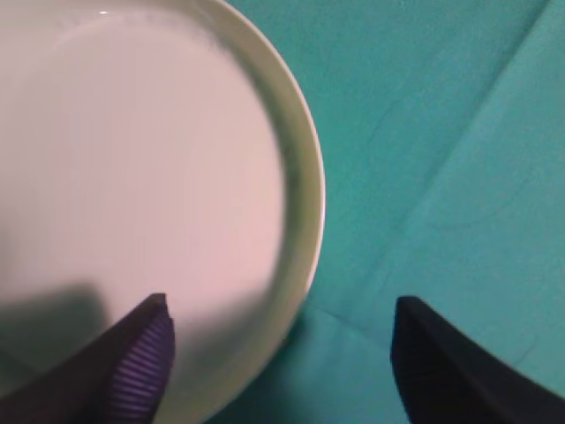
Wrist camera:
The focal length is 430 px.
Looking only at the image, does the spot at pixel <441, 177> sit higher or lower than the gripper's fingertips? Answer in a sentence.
The spot at pixel <441, 177> is higher in the image.
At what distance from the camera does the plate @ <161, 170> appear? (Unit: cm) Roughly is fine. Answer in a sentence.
Along the camera's viewing axis, the plate @ <161, 170> is 19cm out.
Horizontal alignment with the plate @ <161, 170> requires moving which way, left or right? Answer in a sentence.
With the gripper as reference, the plate @ <161, 170> sits to the left.
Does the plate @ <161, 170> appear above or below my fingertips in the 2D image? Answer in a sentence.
In the 2D image, the plate @ <161, 170> is above the fingertips.
